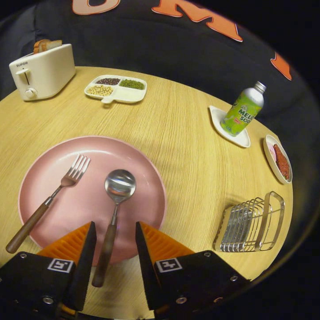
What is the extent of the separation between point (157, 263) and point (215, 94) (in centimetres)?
69.6

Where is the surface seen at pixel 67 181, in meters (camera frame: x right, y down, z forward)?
(-0.130, 0.037, 0.176)

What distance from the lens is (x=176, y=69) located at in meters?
0.513

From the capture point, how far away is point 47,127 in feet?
0.756

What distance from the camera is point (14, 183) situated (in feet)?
0.493

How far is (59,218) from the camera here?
15.0 cm

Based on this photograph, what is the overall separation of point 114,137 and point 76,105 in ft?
0.508

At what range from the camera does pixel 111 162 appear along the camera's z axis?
22.0 centimetres

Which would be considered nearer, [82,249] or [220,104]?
[82,249]

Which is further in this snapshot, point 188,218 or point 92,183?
point 188,218

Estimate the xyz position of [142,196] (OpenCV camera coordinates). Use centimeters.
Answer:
(-2.4, 6.0, 20.4)

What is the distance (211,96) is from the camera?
50.1cm

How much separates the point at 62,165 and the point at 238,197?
342 mm

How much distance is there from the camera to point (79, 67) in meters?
0.425

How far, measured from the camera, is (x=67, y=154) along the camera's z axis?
0.650ft

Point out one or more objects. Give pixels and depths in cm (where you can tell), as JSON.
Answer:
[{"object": "spoon", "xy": [113, 213], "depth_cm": 17.4}, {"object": "fork", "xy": [51, 200], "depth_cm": 14.5}, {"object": "white saucer", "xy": [239, 140], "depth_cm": 36.5}, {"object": "pink plate", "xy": [56, 176], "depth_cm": 17.8}, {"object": "wire cutlery holder", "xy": [251, 224]}, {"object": "table", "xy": [184, 147], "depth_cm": 29.6}]

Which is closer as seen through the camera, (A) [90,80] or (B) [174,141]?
(B) [174,141]

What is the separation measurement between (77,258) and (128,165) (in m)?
0.174
